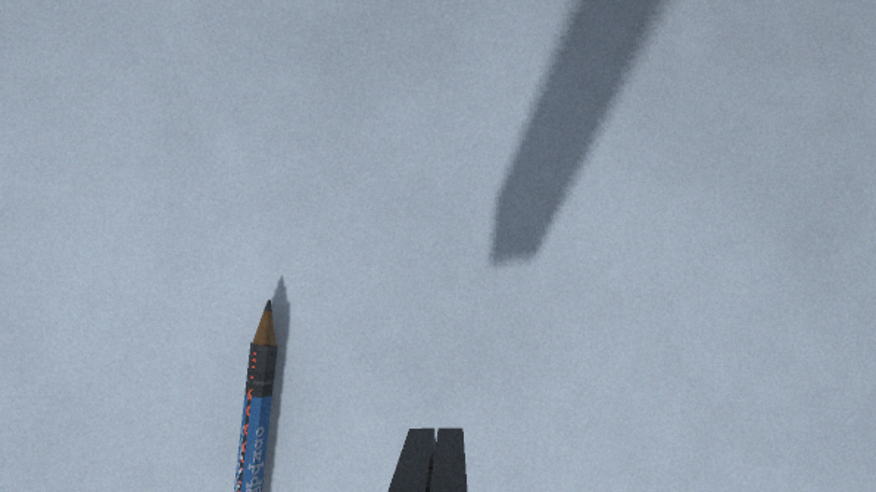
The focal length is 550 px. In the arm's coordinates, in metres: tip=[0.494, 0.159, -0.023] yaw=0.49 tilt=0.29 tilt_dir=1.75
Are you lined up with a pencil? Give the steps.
Pencil: at (249, 470)
Spot straight below the gripper: (436, 415)
Offset right in the picture ≈ -0.049 m
Offset up in the picture ≈ -0.010 m
Picture right, in the arm's axes = (cos(yaw), sin(yaw)) = (cos(0.49), sin(0.49)) = (0.882, 0.471)
Picture up, in the arm's axes = (-sin(yaw), cos(yaw)) = (-0.471, 0.882)
Move = offset right × picture right + offset up × picture up = -0.049 × (0.882, 0.471) + (-0.010) × (-0.471, 0.882) = (-0.039, -0.032) m
Goal = tip + move = (0.494, 0.159) + (-0.039, -0.032) = (0.455, 0.127) m
Length of the move = √((-0.039)² + (-0.032)²) = 0.050 m
Lined up (within 0.02 m)? 0.050 ≥ 0.02, so no
